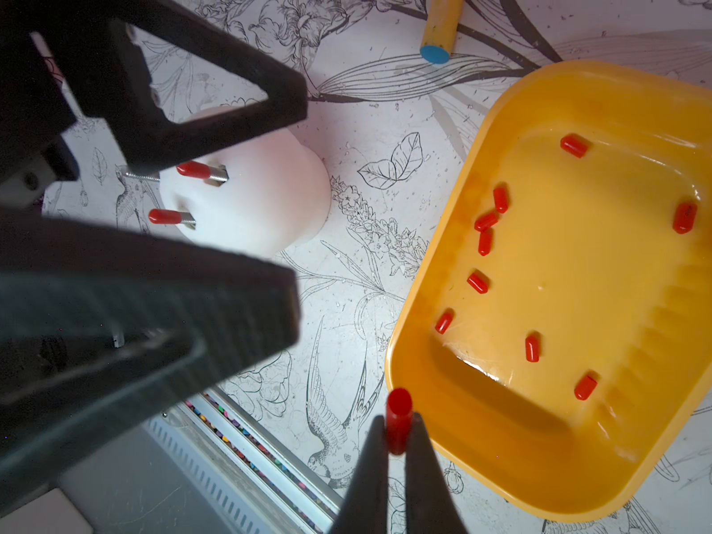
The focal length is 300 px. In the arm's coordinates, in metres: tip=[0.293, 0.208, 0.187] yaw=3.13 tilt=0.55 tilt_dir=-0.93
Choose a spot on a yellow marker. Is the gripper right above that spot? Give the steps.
Yellow marker: pixel (443, 21)
Going straight down, the gripper lands at: (467, 317)
Gap right in the picture ≈ -0.019 m
Gap up in the picture ≈ 0.219 m
Picture right, in the arm's axes = (cos(yaw), sin(yaw)) = (cos(3.13), sin(3.13)) = (-1.000, 0.012)
Picture up, in the arm's axes = (-sin(yaw), cos(yaw)) = (-0.012, -1.000)
Move = gap right * picture right + gap up * picture up = -0.019 * (-1.000, 0.012) + 0.219 * (-0.012, -1.000) = (0.016, -0.219) m
New position = tip + move = (0.293, 0.208) + (0.016, -0.219) = (0.309, -0.011) m
Distance to move = sqrt(0.016^2 + (-0.219)^2) = 0.220 m
Lined up (within 0.02 m)? 0.220 >= 0.02, so no
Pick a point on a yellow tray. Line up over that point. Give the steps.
Yellow tray: pixel (641, 301)
Going straight down, the gripper lands at: (467, 317)
Gap right in the picture ≈ 0.124 m
Gap up in the picture ≈ 0.020 m
Picture right, in the arm's axes = (cos(yaw), sin(yaw)) = (cos(3.13), sin(3.13)) = (-1.000, 0.012)
Picture up, in the arm's axes = (-sin(yaw), cos(yaw)) = (-0.012, -1.000)
Move = gap right * picture right + gap up * picture up = 0.124 * (-1.000, 0.012) + 0.020 * (-0.012, -1.000) = (-0.124, -0.019) m
New position = tip + move = (0.293, 0.208) + (-0.124, -0.019) = (0.169, 0.189) m
Distance to move = sqrt((-0.124)^2 + (-0.019)^2) = 0.125 m
Lined up before the move (within 0.02 m)? 0.125 >= 0.02, so no
